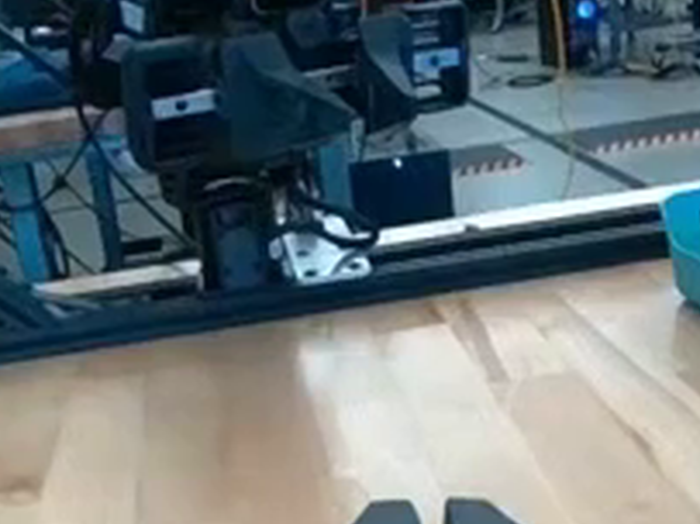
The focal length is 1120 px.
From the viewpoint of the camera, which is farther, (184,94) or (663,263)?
(663,263)

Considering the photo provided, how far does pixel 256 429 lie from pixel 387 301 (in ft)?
0.678

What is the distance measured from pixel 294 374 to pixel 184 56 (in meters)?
0.201

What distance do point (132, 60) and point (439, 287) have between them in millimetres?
306

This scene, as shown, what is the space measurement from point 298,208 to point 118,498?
0.296m

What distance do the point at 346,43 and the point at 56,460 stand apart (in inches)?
10.42

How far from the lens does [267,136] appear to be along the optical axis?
1.839 feet

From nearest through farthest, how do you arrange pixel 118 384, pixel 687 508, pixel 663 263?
pixel 687 508
pixel 118 384
pixel 663 263

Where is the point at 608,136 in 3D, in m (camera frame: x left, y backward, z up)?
(-0.815, -3.642, 0.390)

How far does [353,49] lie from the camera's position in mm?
588

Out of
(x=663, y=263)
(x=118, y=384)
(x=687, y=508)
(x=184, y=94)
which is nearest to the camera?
(x=687, y=508)

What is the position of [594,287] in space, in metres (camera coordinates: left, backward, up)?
(-0.161, -0.747, -0.018)

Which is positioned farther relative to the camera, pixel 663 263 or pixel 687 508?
pixel 663 263

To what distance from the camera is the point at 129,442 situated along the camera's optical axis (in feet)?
1.946

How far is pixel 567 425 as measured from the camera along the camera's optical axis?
0.546 metres

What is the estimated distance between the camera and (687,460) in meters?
0.495

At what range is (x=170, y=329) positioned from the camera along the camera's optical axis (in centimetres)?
75.9

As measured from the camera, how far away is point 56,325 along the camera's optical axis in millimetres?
758

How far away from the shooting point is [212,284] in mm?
766

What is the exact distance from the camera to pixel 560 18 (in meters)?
4.178

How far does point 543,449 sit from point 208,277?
1.029 ft

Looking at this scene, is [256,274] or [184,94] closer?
[184,94]

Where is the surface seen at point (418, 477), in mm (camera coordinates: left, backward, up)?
(-32, -512, -99)
